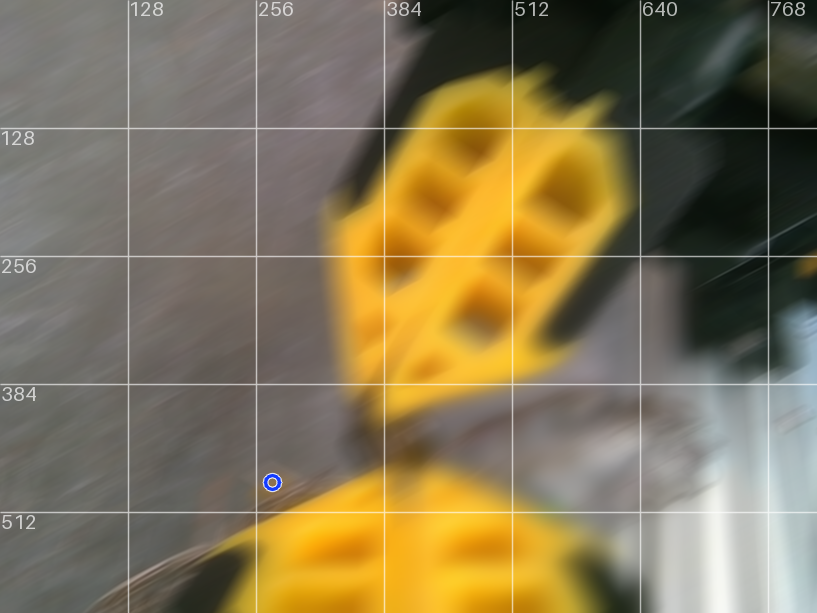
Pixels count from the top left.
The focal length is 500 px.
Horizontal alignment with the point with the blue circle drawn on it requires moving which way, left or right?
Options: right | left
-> left
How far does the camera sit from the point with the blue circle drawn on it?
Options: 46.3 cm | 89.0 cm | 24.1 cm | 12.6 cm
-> 24.1 cm
